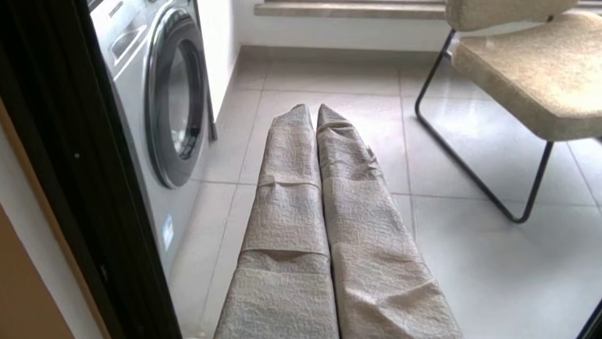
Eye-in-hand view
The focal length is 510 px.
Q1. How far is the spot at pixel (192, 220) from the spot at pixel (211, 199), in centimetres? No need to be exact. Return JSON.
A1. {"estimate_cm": 10}

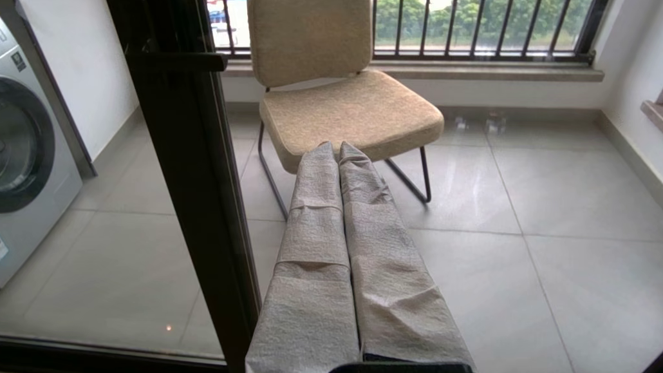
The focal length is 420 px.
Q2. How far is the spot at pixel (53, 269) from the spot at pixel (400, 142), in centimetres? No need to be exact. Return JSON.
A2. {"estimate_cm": 134}

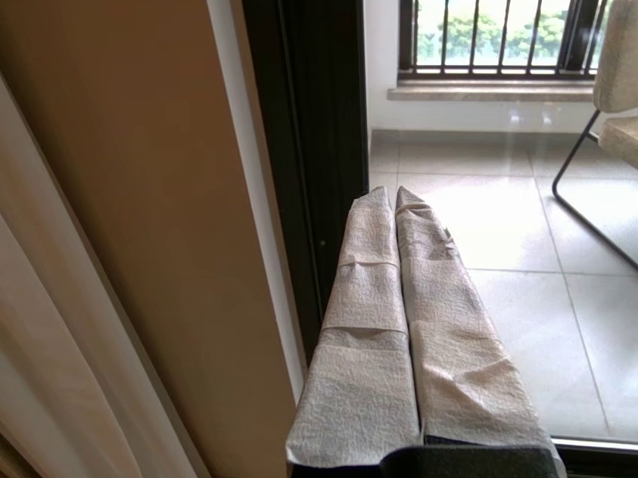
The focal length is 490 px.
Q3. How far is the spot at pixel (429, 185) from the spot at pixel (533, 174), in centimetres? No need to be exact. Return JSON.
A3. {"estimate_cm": 44}

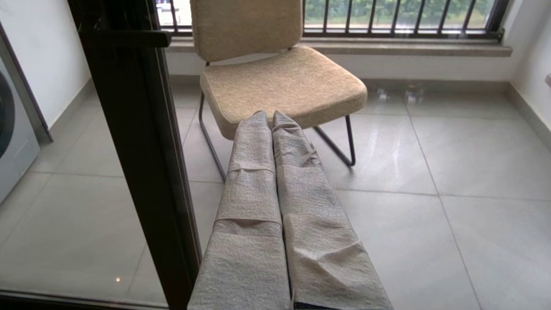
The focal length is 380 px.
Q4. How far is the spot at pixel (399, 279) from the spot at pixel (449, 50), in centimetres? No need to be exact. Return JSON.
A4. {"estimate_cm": 125}

